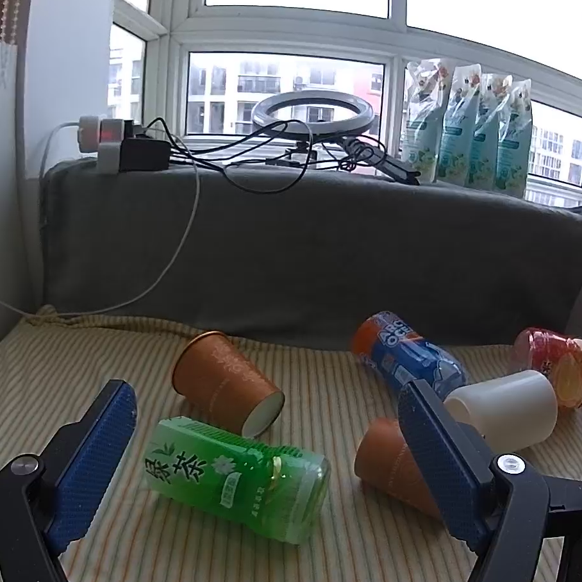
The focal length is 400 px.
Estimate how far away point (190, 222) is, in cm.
43.9
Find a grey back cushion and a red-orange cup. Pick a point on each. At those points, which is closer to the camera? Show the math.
Grey back cushion: pixel (294, 266), depth ≈ 47.7 cm
Red-orange cup: pixel (237, 400), depth ≈ 29.8 cm
Compare the depths: 29.8 < 47.7
Closer to the camera: red-orange cup
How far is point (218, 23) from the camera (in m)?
1.002
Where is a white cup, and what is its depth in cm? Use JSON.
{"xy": [511, 411], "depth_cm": 25.8}
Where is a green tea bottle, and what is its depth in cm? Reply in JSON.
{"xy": [244, 481], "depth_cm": 21.3}
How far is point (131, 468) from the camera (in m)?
0.271
